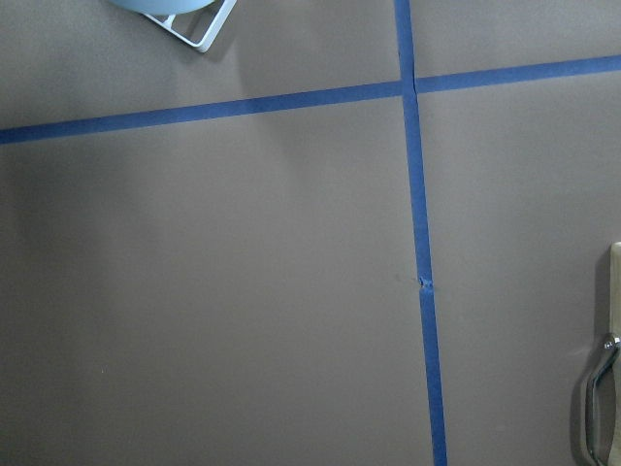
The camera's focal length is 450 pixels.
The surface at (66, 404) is 0 centimetres above the table.
